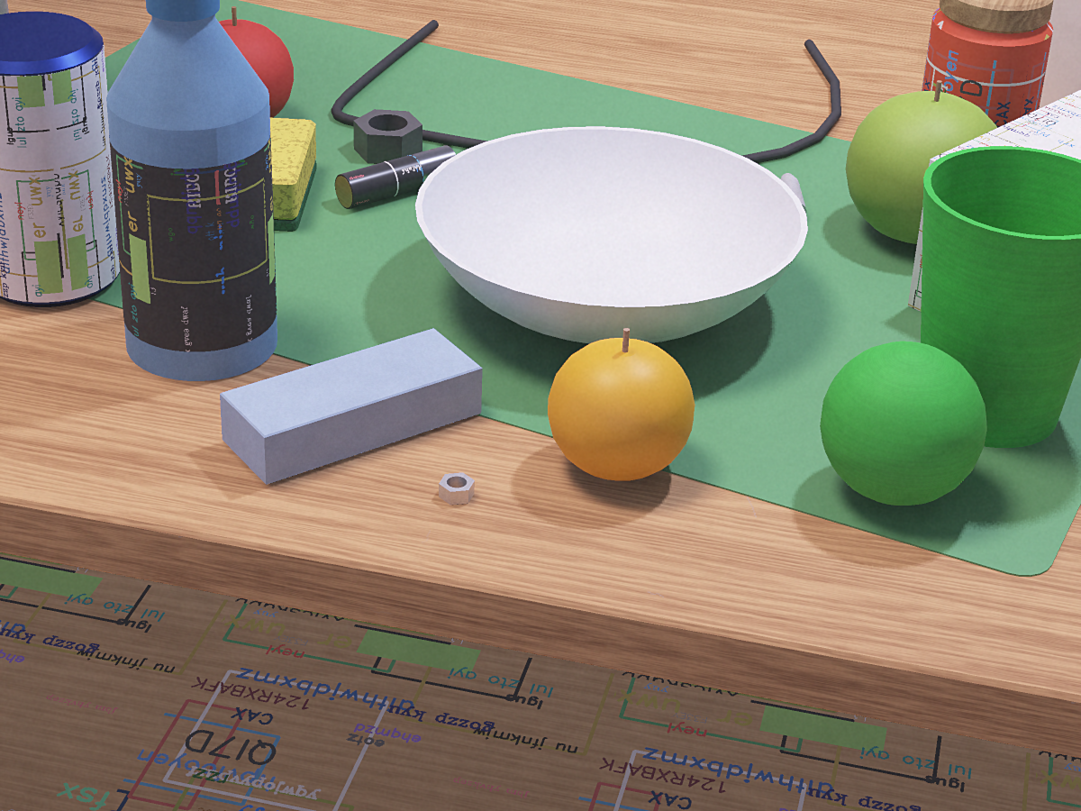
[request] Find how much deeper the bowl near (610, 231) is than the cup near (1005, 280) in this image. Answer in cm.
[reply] 19.2 centimetres.
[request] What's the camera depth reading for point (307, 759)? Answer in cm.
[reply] 161.5 centimetres.
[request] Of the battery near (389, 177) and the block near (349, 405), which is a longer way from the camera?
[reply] The battery.
